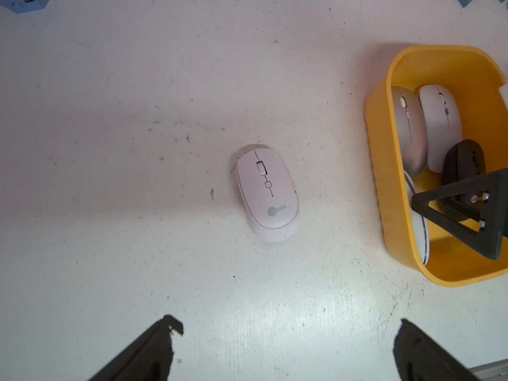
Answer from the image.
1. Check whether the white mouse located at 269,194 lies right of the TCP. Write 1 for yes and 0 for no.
0
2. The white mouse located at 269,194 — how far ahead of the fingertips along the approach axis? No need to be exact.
16 cm along the approach axis.
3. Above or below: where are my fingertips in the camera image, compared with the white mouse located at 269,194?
In the camera image, the fingertips are below the white mouse located at 269,194.
